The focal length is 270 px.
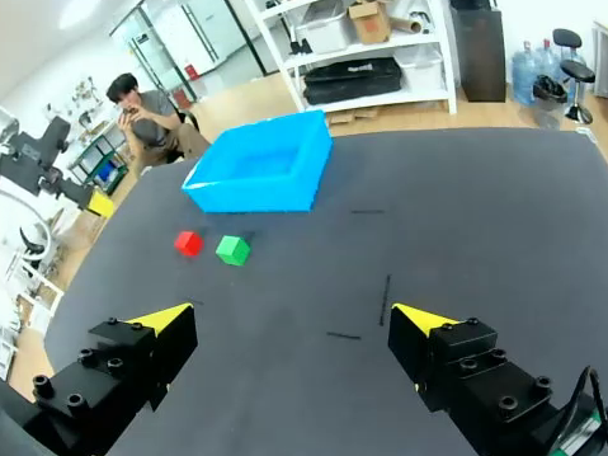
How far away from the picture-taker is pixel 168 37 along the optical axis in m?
2.984

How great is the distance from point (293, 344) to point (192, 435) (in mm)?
176

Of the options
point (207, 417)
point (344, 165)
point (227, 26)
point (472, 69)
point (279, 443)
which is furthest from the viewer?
point (227, 26)

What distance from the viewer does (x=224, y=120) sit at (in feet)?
9.032

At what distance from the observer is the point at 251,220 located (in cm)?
42.3

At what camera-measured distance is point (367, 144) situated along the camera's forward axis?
435mm

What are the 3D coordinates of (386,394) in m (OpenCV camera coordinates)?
(0.075, 0.154, 0.205)

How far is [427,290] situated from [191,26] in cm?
431.7

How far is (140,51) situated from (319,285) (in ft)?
16.118

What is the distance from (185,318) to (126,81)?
6.031 feet

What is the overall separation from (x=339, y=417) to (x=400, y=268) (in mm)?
169

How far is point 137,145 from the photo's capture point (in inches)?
60.43

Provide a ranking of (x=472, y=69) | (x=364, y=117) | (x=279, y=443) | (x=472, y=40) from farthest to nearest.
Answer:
(x=364, y=117), (x=472, y=69), (x=472, y=40), (x=279, y=443)

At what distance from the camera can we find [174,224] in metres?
0.506

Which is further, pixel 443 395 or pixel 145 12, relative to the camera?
pixel 145 12

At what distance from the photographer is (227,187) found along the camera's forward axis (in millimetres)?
385

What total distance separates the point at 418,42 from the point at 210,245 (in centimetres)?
158.6

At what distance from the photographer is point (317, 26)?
4.162ft

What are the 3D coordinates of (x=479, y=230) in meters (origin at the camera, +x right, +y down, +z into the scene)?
(0.203, 0.005, 0.265)

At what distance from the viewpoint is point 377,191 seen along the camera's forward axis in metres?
0.362

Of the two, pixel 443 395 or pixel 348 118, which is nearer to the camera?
pixel 443 395

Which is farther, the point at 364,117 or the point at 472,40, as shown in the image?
the point at 364,117

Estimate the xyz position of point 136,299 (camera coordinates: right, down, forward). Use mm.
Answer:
(-302, 132, 408)
